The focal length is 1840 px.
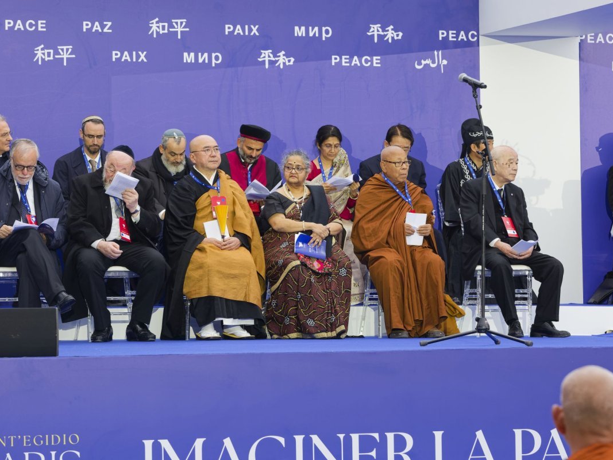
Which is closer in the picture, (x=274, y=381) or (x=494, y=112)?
(x=274, y=381)

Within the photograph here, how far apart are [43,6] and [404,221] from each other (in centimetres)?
346

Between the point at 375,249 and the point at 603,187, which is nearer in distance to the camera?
the point at 375,249

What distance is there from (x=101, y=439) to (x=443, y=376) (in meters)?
1.61

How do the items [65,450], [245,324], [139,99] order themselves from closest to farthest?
[65,450], [245,324], [139,99]

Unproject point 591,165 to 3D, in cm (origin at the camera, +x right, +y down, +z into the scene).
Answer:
(237, -53, 1529)

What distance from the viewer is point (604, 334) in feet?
40.2

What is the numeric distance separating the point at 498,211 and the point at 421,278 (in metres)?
1.17

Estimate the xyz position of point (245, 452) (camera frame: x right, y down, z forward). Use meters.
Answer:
(-0.25, 0.92, 7.61)

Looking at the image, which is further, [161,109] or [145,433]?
[161,109]

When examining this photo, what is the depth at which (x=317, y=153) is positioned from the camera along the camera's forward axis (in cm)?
1443

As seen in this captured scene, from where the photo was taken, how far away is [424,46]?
14914 millimetres

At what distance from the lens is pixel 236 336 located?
1109 cm

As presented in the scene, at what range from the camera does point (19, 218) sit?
11337 mm

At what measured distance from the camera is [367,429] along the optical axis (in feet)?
25.8

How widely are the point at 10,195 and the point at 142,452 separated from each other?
4.18 metres

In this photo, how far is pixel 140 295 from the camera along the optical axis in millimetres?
10852

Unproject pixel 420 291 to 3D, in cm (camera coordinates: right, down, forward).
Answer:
(72, 39, 1166)

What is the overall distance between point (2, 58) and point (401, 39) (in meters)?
3.30

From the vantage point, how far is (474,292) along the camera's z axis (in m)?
12.8

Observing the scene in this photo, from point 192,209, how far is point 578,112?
4.76 metres

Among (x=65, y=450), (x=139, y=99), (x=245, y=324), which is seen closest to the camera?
(x=65, y=450)

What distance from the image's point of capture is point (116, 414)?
748cm
